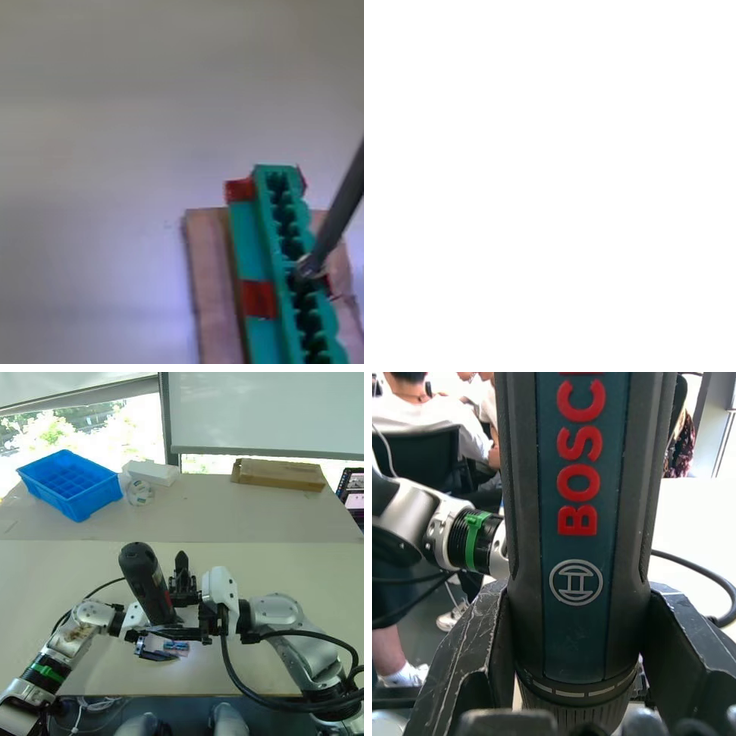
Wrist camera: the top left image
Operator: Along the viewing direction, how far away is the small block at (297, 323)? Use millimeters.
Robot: 88 millimeters
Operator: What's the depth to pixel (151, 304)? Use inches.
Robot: 3.9 inches
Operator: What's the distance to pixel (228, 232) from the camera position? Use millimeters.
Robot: 108 millimeters
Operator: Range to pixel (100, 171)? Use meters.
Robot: 0.118 meters
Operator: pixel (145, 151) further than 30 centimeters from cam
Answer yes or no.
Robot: No
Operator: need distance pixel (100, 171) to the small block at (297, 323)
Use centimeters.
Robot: 5.0 centimeters
